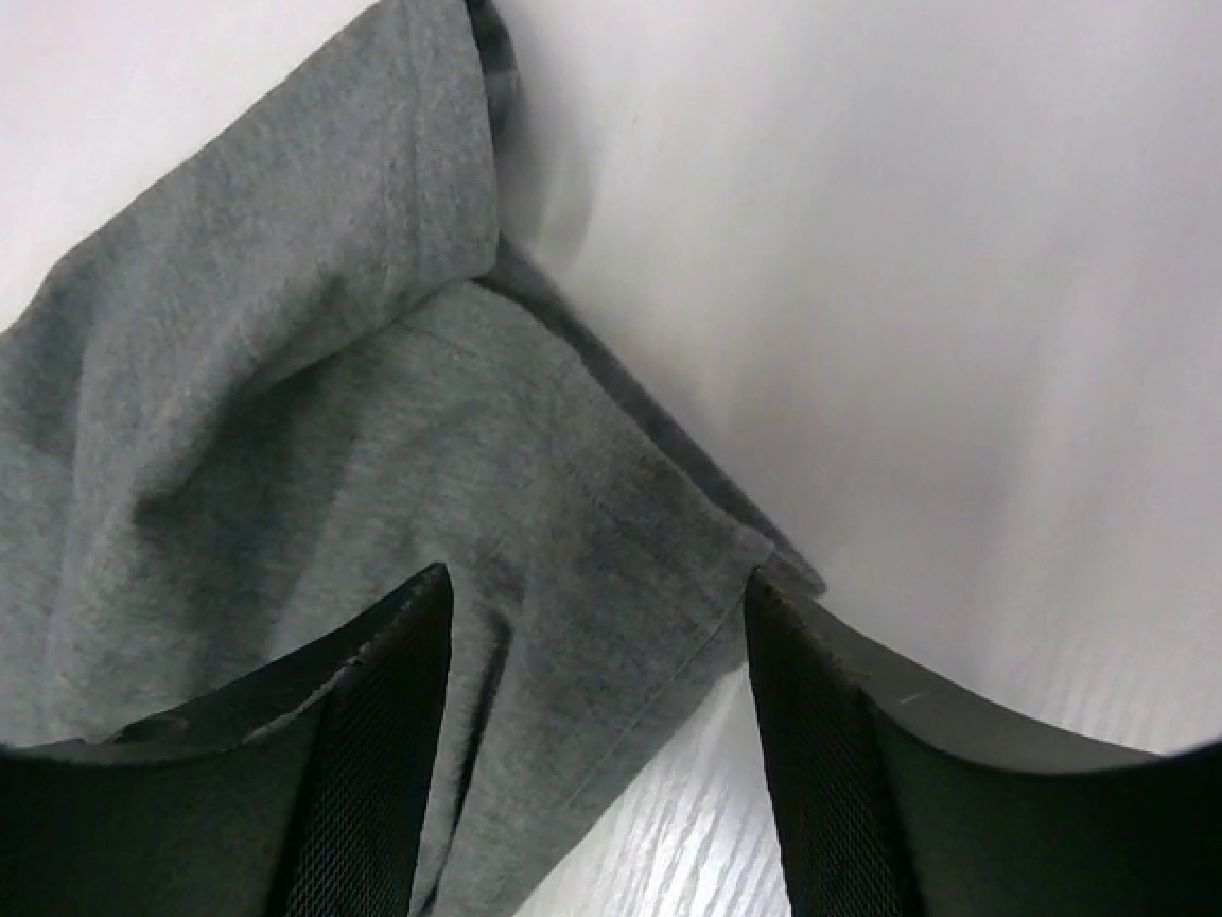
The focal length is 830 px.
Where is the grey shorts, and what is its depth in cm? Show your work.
Location: (293, 406)
Endpoints: (80, 243), (620, 792)
Span in pixels = √((620 − 80)² + (792 − 243)²) = 770 px
Real span ≈ 17.2 cm
Depth = focal length × real span / span in pixels = 830 × 17.2 / 770 = 18.5 cm
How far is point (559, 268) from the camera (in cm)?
18.0
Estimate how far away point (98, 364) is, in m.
0.191
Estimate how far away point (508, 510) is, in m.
0.167
